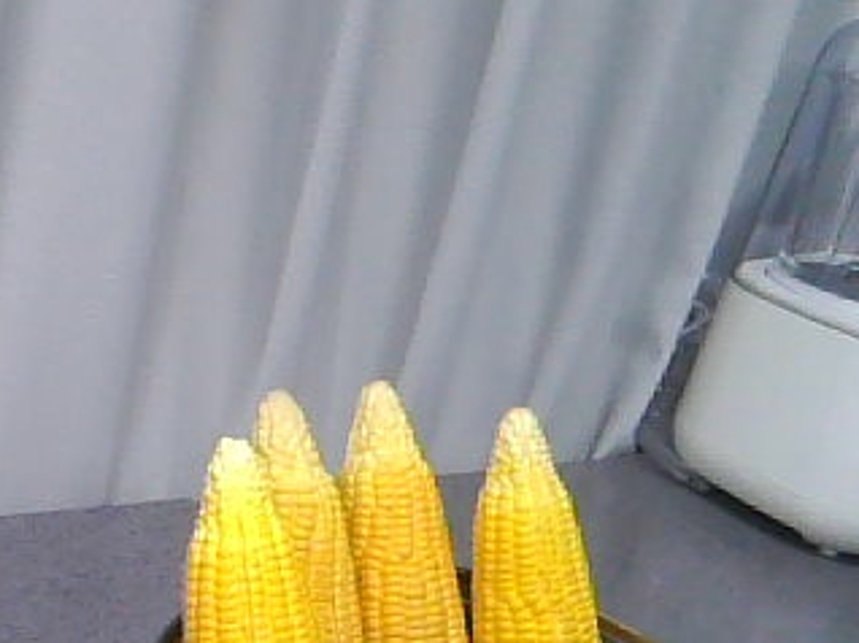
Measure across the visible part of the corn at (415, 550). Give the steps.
Actual span: about 3.8 cm
Endpoints: (354, 561), (449, 545)
Span in the image = sqrt((449 - 354)^2 + (561 - 545)^2) = 96 px
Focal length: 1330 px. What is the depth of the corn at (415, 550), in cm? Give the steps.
Distance = focal length * actual span / span in the image = 1330 * 3.8 / 96 = 52.6 cm
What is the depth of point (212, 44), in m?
0.735
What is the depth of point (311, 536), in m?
0.467
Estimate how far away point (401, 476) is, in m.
0.502
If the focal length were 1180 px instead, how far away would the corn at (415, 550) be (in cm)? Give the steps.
Distance = focal length * actual span / span in the image = 1180 * 3.8 / 96 = 46.7 cm
